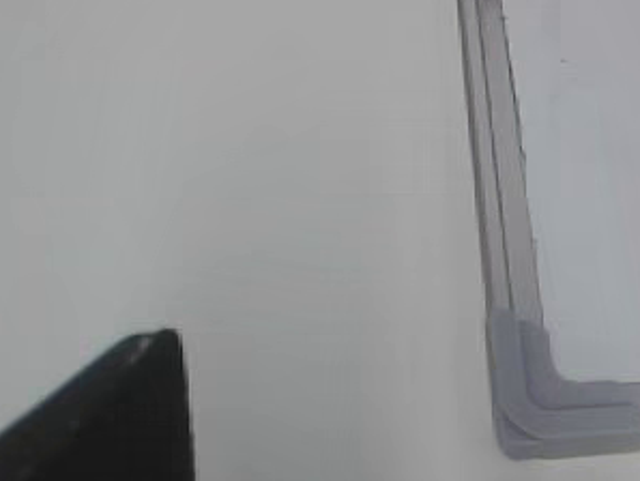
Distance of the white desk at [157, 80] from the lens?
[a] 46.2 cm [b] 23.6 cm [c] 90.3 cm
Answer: [a]
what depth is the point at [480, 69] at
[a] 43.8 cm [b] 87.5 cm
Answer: [a]
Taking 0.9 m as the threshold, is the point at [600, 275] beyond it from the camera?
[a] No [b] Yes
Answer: [a]
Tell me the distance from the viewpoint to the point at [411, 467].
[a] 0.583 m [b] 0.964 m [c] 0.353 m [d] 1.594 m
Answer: [c]
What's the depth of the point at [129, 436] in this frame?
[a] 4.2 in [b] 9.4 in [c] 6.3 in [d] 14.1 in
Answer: [a]
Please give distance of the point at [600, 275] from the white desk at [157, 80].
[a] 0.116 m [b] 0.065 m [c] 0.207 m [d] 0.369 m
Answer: [c]
